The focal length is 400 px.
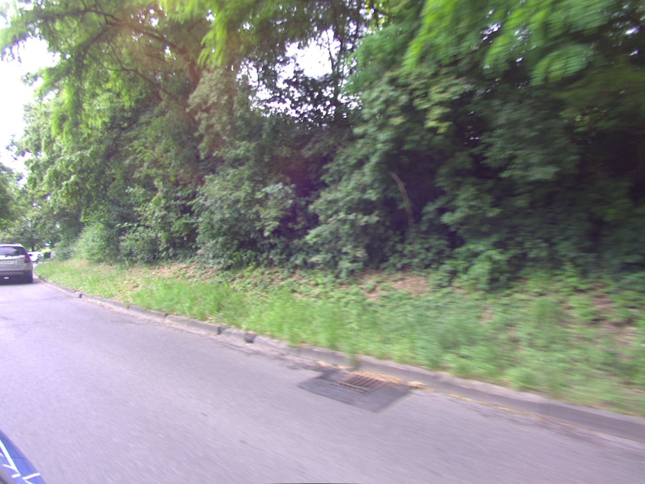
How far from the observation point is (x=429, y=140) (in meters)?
5.60

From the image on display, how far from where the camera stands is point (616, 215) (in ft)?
17.8

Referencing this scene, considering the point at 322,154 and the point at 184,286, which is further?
the point at 184,286

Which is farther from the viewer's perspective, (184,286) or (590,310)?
(184,286)

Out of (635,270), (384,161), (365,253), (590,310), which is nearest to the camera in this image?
(590,310)

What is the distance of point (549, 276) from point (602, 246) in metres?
0.87

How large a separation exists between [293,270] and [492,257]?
14.0 ft

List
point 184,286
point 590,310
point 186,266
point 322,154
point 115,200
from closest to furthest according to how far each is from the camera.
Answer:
point 590,310
point 322,154
point 184,286
point 186,266
point 115,200

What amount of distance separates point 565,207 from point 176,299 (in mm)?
7314

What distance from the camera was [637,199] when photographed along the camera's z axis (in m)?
5.28

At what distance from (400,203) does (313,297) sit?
2495 millimetres

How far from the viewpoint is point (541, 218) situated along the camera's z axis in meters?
6.04

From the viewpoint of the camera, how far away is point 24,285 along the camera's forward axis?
16810 millimetres

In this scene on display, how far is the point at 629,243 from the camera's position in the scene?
517cm

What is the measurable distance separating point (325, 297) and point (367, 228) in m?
1.42

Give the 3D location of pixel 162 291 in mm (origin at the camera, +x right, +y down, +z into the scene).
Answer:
(-3668, 1099, 9157)

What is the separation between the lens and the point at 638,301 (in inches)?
177

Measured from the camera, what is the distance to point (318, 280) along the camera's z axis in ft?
25.6

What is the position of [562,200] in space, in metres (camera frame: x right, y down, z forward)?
(4.04, -0.68, 6.83)

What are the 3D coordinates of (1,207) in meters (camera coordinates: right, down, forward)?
(-40.23, -4.22, 49.85)

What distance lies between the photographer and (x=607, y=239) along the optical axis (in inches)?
221

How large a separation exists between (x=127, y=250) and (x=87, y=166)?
323 cm

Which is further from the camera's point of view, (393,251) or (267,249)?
(267,249)
